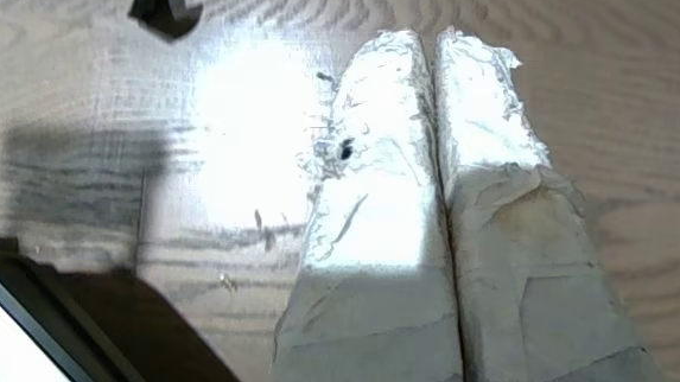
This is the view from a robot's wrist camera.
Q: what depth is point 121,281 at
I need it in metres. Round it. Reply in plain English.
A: Along the camera's viewing axis, point 121,281 is 0.67 metres out.
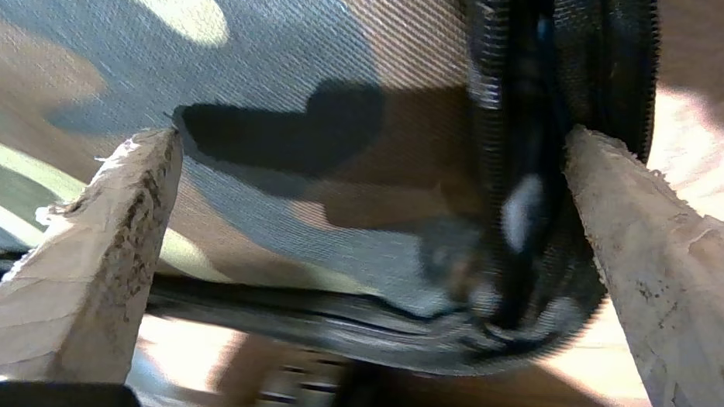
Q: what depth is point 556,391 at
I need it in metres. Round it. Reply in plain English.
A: Along the camera's viewing axis, point 556,391 is 0.41 metres out.
